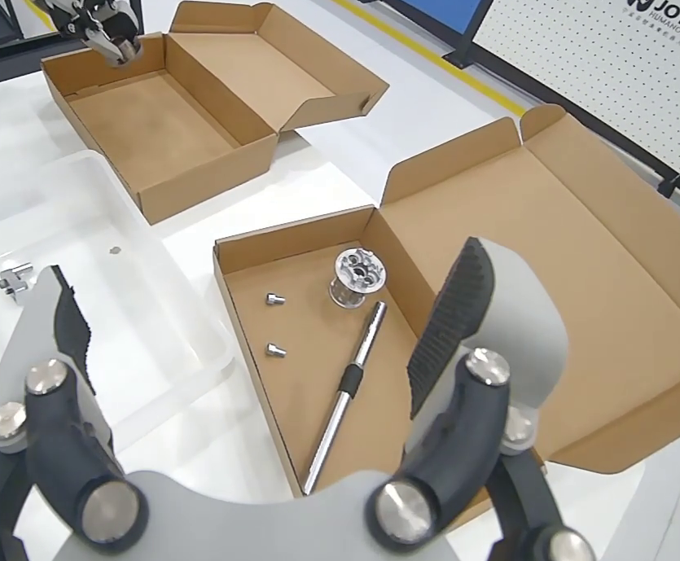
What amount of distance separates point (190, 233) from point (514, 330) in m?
0.453

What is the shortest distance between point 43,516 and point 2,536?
33.8 cm

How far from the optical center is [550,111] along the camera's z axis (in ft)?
1.616

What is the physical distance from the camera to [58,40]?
0.807m

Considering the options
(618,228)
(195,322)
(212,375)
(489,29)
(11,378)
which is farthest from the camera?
(489,29)

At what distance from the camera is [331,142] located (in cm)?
138.9

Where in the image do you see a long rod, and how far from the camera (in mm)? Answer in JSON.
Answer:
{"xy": [349, 383], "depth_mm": 424}

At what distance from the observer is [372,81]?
0.625m

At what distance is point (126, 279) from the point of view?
420mm

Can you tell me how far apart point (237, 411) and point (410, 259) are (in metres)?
0.245

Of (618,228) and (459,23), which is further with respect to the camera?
(459,23)

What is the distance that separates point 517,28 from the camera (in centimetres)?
173.5

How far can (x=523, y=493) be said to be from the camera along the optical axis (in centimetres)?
8.4

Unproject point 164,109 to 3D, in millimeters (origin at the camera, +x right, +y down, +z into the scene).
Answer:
(-280, -265, 561)

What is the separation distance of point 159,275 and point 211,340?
116mm

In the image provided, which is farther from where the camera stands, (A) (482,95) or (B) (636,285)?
(A) (482,95)

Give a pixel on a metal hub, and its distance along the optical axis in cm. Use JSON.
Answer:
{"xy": [358, 275], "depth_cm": 44.5}

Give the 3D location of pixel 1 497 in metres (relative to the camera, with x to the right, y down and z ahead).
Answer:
(-0.062, 0.041, 0.067)

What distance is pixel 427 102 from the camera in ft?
5.579
